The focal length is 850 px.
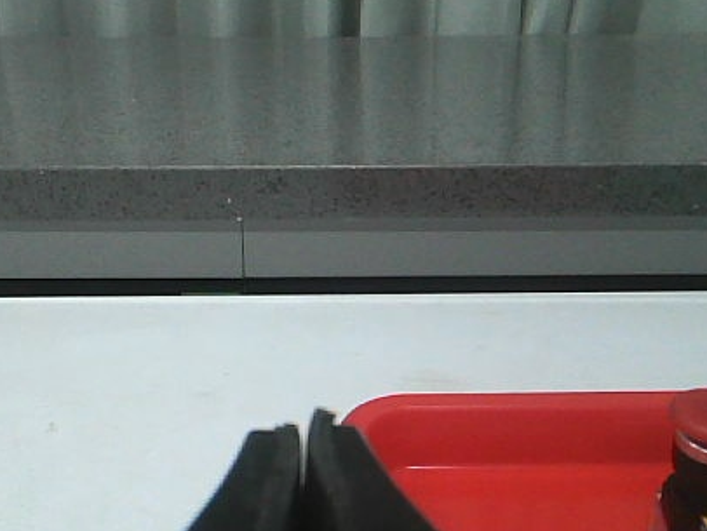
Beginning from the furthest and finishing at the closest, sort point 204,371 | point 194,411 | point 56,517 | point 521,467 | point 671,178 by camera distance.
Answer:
point 671,178 → point 204,371 → point 194,411 → point 521,467 → point 56,517

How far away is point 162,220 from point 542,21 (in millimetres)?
790

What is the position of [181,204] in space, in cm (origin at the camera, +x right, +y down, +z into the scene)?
(-12.2, -4.3, 60.0)

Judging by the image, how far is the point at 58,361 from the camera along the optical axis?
1.746 ft

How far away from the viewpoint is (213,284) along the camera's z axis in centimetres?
64.1

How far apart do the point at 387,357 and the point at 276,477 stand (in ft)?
1.471

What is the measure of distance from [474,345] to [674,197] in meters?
0.180

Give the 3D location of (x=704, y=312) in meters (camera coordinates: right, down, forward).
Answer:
(0.243, 0.033, 0.613)

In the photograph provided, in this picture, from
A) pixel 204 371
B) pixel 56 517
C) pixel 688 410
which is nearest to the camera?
pixel 688 410

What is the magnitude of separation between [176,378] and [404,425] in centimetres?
15.9

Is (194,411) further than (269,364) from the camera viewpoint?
No

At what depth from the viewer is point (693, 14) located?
1.260 metres

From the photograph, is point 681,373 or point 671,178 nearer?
point 681,373

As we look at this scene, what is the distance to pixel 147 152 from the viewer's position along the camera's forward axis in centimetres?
62.8

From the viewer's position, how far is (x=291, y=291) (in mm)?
644

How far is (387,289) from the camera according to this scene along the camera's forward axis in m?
0.647

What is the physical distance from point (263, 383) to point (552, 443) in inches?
6.80

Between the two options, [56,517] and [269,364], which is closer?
[56,517]

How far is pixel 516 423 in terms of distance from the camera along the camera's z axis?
0.434 metres

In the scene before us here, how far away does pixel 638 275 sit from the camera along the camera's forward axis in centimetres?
64.9

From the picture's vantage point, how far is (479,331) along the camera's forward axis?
22.89 inches

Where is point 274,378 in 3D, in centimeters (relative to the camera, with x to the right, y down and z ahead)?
(-4.8, 6.9, 51.8)

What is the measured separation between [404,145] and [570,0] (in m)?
0.687
